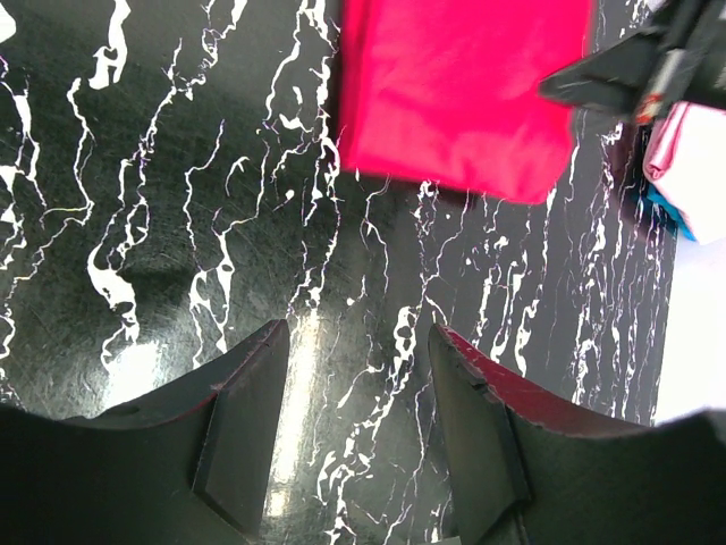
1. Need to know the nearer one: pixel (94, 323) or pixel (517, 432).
pixel (517, 432)
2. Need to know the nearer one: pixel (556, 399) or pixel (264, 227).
pixel (556, 399)
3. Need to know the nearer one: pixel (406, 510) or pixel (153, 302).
pixel (153, 302)
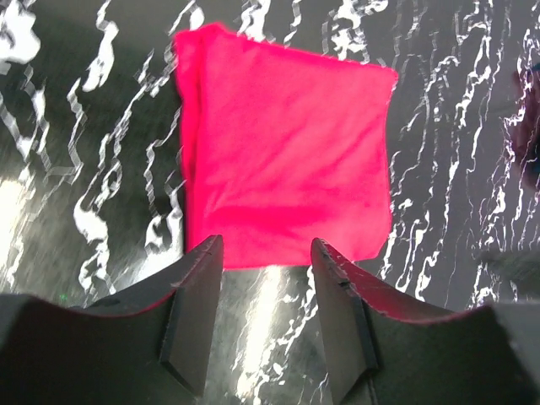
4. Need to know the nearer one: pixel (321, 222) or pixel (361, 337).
pixel (361, 337)
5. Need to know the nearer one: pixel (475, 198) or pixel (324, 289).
pixel (324, 289)
